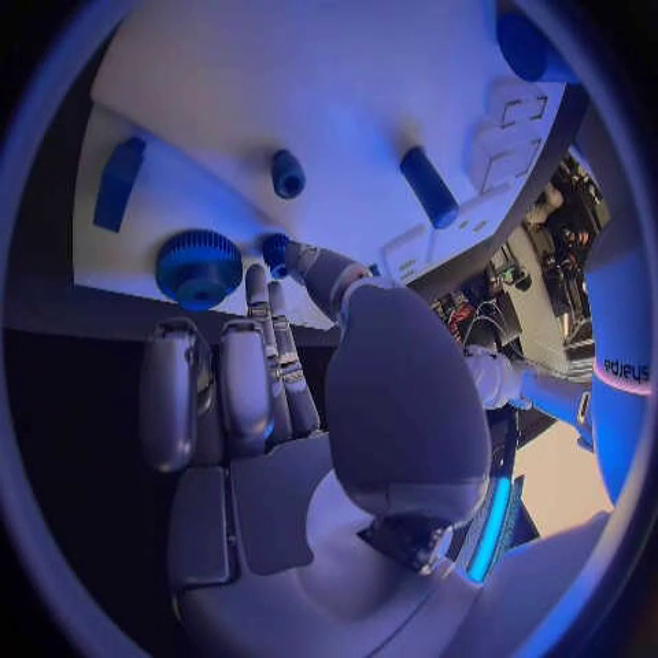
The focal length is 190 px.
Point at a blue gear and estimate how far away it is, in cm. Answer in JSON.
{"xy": [199, 267], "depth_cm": 9.5}
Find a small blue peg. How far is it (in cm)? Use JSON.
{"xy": [278, 252], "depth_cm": 11.7}
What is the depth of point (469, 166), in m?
0.095
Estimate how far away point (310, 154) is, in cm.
6.9
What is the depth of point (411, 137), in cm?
7.0
